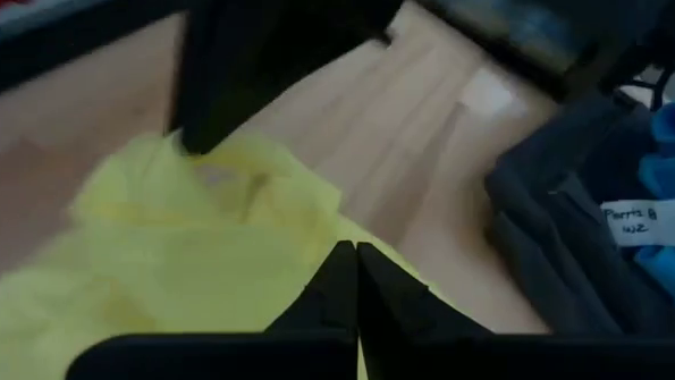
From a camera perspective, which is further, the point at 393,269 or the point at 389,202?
the point at 389,202

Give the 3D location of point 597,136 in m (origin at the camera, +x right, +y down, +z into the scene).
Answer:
(0.246, -0.050, 0.350)

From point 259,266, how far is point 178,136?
11.8 cm

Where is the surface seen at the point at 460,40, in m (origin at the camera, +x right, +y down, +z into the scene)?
(0.153, -0.188, 0.466)

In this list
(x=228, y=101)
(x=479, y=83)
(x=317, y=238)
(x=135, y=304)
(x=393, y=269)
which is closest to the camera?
(x=393, y=269)

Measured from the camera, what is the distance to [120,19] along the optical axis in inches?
11.85

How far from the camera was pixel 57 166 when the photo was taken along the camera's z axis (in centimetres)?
23.3

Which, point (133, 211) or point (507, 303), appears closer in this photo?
point (133, 211)

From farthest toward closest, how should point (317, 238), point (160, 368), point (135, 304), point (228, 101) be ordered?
point (317, 238), point (135, 304), point (228, 101), point (160, 368)

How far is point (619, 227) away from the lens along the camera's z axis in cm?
27.7

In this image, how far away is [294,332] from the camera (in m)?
0.04

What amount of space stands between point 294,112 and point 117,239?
170mm

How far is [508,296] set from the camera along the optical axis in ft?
0.95

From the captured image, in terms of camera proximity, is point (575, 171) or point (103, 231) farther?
point (575, 171)

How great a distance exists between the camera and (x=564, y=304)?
0.896ft

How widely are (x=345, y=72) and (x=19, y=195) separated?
0.28m

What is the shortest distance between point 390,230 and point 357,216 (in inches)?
1.12

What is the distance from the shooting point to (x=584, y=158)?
1.079ft

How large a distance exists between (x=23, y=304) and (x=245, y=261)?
116 millimetres

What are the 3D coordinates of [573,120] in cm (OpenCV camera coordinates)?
(24.4, -7.2, 38.3)

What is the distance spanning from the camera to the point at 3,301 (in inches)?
7.28

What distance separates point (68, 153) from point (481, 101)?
1.273 feet

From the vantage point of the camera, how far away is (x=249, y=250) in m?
0.23
